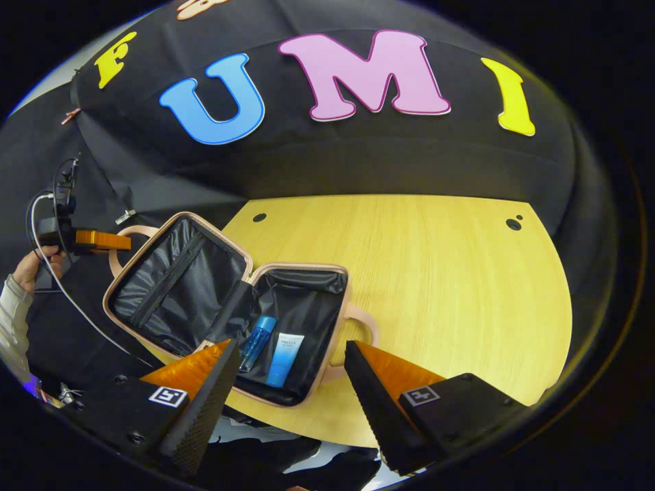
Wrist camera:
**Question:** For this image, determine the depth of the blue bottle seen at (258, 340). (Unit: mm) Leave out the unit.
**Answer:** 362

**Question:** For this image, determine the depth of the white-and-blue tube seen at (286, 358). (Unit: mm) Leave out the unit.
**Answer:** 329

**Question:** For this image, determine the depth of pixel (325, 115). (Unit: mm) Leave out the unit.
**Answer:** 488

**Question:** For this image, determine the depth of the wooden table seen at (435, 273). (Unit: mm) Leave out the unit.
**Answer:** 454

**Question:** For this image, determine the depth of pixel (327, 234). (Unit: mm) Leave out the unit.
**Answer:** 646

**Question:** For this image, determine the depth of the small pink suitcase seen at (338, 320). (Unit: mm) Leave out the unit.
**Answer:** 326

